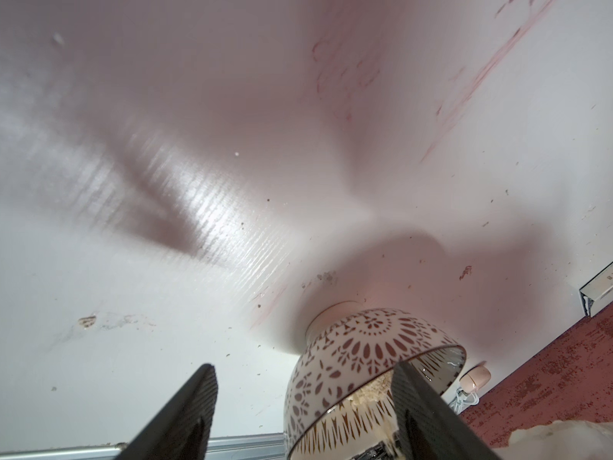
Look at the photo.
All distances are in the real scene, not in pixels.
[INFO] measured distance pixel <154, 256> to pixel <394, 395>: 106 millimeters
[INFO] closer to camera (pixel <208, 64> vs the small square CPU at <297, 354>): Not visible
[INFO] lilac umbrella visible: No
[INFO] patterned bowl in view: Yes
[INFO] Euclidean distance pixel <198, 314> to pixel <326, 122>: 108 millimeters
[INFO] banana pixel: No banana in this image
